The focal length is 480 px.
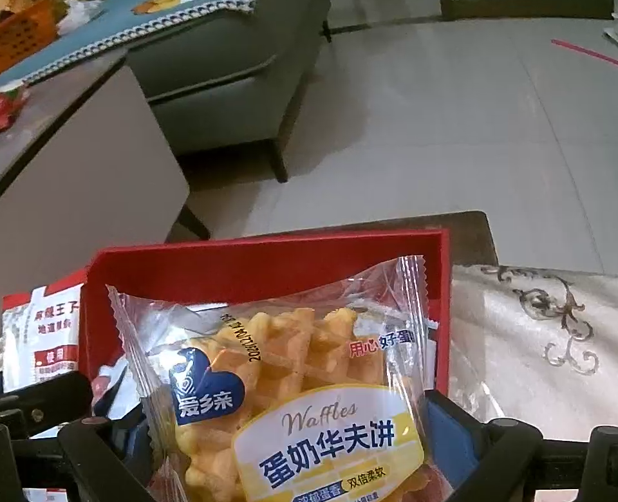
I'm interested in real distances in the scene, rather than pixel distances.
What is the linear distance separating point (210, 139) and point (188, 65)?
17.1 cm

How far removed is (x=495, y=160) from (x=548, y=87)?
0.382m

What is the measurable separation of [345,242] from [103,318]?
0.702ft

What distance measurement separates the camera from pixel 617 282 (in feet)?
1.057

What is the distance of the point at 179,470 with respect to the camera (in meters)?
0.107

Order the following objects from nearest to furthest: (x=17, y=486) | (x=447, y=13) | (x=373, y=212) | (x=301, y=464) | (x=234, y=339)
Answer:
(x=17, y=486) → (x=301, y=464) → (x=234, y=339) → (x=373, y=212) → (x=447, y=13)

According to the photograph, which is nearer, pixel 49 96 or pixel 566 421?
pixel 566 421

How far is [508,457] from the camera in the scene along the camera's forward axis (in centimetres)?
7.7

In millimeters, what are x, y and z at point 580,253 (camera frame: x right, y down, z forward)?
(435, -3, 682)

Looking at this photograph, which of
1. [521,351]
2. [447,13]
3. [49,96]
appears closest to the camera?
[521,351]

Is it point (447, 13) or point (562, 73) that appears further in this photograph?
point (447, 13)

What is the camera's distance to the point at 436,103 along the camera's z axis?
1.117 metres

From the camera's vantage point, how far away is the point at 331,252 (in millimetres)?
333

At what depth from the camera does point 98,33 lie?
82.1 centimetres

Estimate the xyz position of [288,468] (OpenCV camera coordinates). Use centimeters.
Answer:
(-0.5, 5.2, 10.6)

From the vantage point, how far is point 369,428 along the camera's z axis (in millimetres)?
113

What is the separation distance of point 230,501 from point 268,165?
1.009 m

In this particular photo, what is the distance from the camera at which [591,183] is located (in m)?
0.789

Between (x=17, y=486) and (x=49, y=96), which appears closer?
(x=17, y=486)

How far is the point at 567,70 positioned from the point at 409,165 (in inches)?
24.87

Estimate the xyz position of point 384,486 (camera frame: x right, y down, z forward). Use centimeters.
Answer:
(1.9, 5.7, 10.5)

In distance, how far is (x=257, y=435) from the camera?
0.111 metres

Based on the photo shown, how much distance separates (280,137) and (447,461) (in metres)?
1.104
